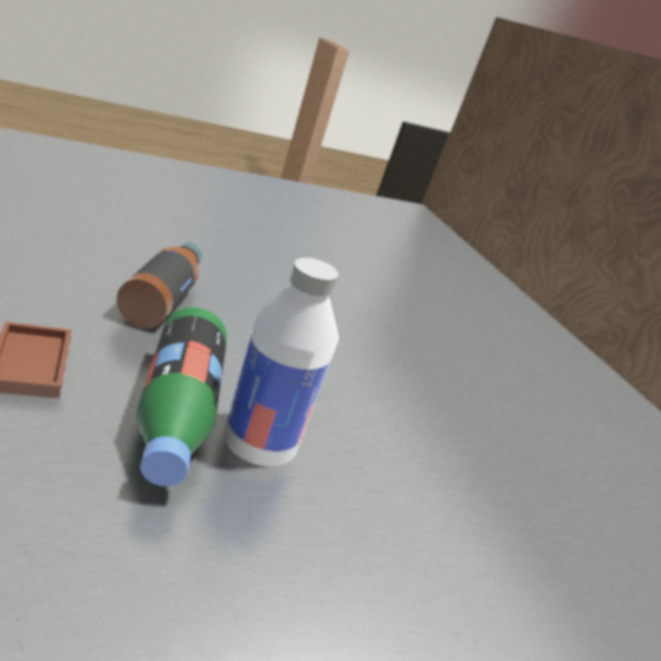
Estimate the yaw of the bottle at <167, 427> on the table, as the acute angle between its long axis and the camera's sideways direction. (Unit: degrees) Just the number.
86

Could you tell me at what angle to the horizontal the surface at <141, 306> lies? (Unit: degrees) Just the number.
90

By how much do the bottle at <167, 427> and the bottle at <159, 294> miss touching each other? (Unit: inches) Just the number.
1.3

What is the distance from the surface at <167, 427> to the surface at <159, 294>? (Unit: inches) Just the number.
7.2

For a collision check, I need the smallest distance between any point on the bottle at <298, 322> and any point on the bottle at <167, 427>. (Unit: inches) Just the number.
0.4

